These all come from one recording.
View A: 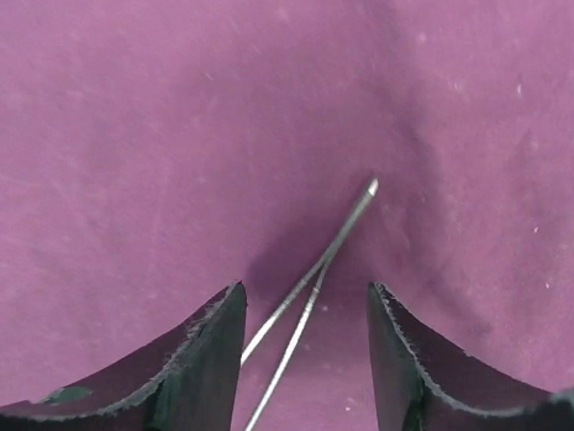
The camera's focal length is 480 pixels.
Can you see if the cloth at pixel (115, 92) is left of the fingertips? Yes
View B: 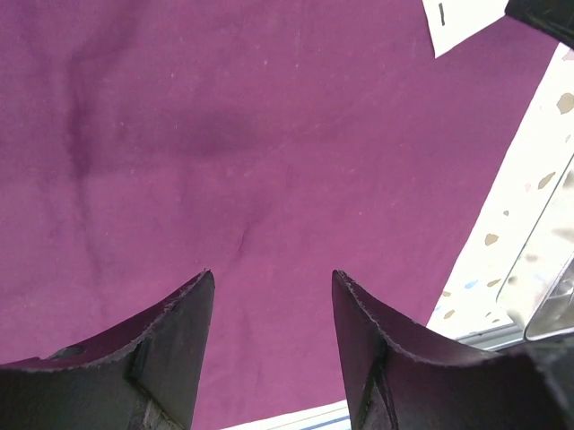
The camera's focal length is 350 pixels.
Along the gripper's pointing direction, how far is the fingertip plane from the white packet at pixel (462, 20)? About 14.2 centimetres
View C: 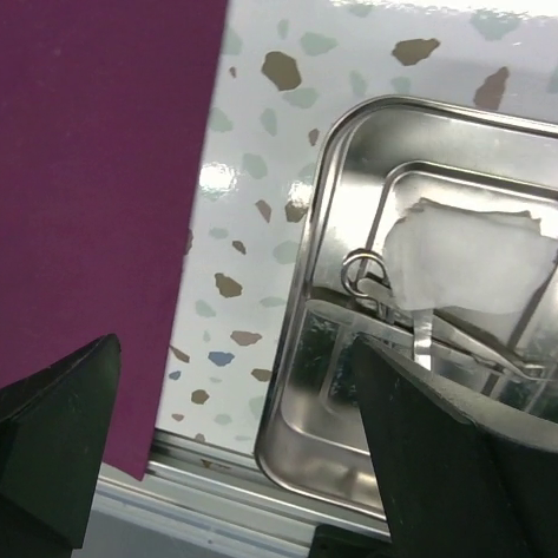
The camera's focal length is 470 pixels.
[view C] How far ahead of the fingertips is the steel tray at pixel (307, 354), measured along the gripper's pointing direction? About 7.8 centimetres
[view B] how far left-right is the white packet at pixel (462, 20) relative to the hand 10.9 centimetres right
